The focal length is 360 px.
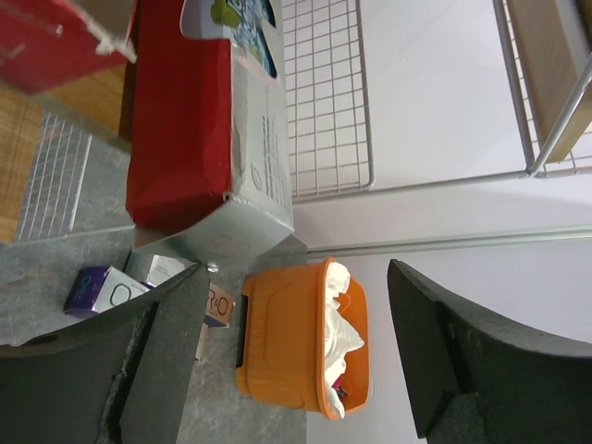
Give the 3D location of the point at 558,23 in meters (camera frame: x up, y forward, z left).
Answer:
(0.077, 0.137, -0.098)

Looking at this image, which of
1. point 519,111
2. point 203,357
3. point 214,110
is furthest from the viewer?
point 203,357

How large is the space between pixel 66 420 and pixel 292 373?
0.560 m

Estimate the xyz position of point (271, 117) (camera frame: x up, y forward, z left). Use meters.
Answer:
(0.043, 0.146, 0.012)

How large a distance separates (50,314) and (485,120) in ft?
1.781

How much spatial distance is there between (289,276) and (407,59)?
413 mm

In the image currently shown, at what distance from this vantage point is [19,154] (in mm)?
320

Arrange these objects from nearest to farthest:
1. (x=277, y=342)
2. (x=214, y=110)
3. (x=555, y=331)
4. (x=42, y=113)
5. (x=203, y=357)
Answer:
(x=214, y=110)
(x=42, y=113)
(x=203, y=357)
(x=277, y=342)
(x=555, y=331)

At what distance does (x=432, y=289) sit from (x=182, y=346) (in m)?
0.079

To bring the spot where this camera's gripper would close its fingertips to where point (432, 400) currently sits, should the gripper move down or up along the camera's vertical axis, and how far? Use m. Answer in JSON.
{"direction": "down", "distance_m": 0.030}

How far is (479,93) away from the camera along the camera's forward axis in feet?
1.368

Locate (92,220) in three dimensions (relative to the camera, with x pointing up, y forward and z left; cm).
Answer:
(0.3, 39.8, 23.0)

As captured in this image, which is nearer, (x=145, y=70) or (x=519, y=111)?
(x=145, y=70)

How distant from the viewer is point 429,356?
0.100m

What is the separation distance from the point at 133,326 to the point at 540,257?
102.0 cm

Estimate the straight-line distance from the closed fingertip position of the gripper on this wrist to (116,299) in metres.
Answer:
0.298

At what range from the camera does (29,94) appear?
9.7cm

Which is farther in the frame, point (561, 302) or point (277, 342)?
point (561, 302)

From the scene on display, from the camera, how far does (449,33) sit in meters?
0.336

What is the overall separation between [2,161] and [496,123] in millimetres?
544

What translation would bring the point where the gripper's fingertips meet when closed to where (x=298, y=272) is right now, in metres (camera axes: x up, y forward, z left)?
(-0.070, 0.511, 0.004)

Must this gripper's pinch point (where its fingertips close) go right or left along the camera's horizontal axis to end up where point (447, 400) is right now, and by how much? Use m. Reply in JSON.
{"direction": "right", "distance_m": 0.037}

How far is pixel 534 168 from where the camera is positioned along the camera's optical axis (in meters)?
0.174

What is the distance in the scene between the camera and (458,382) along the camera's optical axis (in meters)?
0.082

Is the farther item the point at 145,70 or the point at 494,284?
the point at 494,284

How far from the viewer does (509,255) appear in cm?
91.0

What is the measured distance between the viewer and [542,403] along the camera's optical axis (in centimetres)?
5.6
